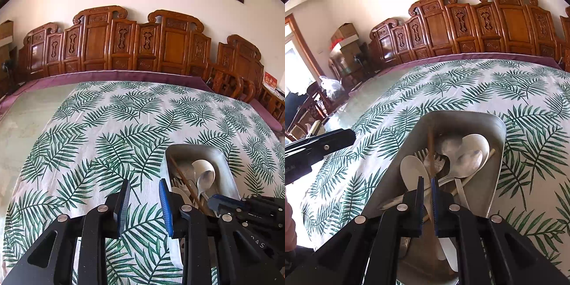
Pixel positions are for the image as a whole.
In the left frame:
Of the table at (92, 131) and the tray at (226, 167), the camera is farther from the table.
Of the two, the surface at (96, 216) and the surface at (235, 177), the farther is the surface at (235, 177).
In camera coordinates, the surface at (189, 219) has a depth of 6.7 cm.
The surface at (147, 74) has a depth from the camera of 98.7 cm.
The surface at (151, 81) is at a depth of 87.8 cm.
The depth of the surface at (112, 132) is 32.2 cm.
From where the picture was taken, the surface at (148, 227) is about 17.8 cm away.
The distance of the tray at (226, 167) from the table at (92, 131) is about 30.6 cm.
